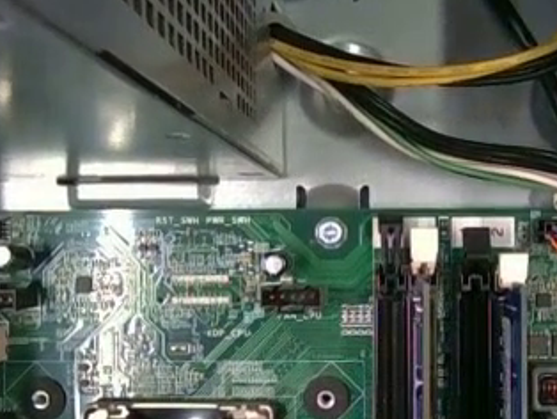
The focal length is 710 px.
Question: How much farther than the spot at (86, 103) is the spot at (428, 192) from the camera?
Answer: 9.0 centimeters

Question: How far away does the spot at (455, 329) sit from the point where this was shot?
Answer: 16.5 centimeters

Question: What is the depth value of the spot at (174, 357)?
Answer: 18.8 centimeters

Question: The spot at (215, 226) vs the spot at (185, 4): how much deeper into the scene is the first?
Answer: 8.6 centimeters

